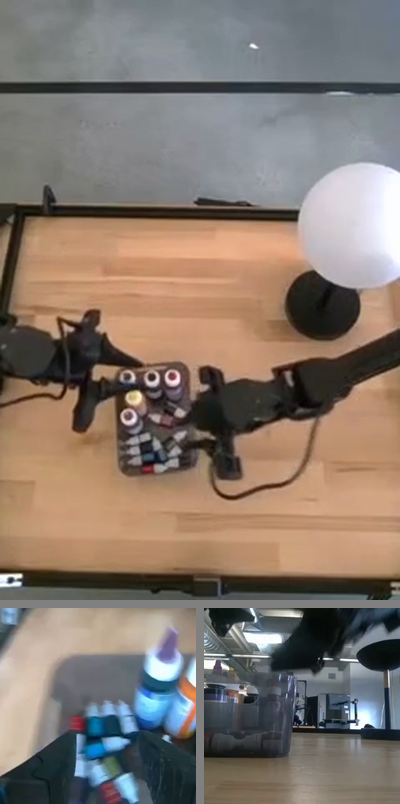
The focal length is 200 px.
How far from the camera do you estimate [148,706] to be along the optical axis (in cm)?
18.5

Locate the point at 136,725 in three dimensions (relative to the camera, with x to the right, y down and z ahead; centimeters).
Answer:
(3.9, 2.0, 20.6)

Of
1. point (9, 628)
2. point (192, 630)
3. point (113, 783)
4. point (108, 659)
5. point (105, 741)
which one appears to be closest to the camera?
point (113, 783)

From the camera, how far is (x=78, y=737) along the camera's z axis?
198 millimetres

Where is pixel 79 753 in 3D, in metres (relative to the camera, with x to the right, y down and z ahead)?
(-0.018, 0.046, 0.193)

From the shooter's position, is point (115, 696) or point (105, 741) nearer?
point (105, 741)

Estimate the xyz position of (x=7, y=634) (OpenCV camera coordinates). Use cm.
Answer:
(-15.7, -12.4, 33.7)

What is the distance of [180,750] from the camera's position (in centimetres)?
8.1

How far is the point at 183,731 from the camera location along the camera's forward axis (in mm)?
192

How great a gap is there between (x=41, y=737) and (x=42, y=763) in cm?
16.2

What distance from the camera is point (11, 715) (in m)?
0.241

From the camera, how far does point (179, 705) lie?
0.173 metres

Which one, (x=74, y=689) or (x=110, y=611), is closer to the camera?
(x=74, y=689)

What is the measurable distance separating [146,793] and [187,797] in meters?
0.133

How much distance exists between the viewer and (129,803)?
180mm

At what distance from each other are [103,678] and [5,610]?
24.3 centimetres

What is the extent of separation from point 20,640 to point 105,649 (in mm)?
143

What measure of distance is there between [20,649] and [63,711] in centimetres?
14.7

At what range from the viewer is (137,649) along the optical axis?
0.297 meters

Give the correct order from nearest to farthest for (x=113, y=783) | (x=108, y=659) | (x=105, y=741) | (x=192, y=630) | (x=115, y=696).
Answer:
1. (x=113, y=783)
2. (x=105, y=741)
3. (x=115, y=696)
4. (x=108, y=659)
5. (x=192, y=630)

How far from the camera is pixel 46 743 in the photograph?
0.218 metres

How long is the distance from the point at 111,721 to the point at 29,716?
0.337 feet

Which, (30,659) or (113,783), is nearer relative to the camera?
(113,783)
